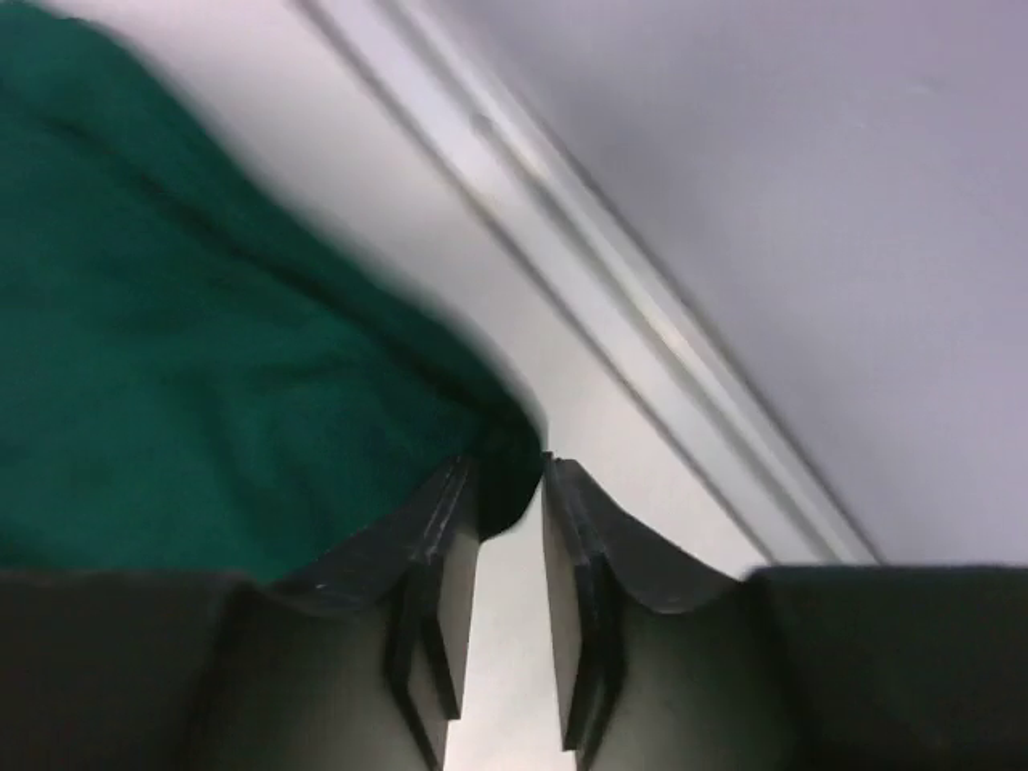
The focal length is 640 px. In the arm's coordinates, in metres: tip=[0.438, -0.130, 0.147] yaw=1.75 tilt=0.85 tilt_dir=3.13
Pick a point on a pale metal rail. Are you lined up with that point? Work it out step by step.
Pale metal rail: at (643, 322)
Spot straight below the gripper: (436, 414)
Error right in the image ≈ 0.102 m
Error up in the image ≈ 0.043 m
Image right, in the arm's axes = (cos(yaw), sin(yaw)) = (cos(1.75), sin(1.75)) = (-0.178, 0.984)
Image up, in the arm's axes = (-sin(yaw), cos(yaw)) = (-0.984, -0.178)
Move = error right × image right + error up × image up = 0.102 × (-0.178, 0.984) + 0.043 × (-0.984, -0.178) = (-0.060, 0.093) m
Target = tip + move = (0.438, -0.130) + (-0.060, 0.093) = (0.378, -0.037) m
Distance to move = √((-0.060)² + 0.093²) = 0.111 m
Lined up (within 0.02 m)? 0.111 ≥ 0.02, so no
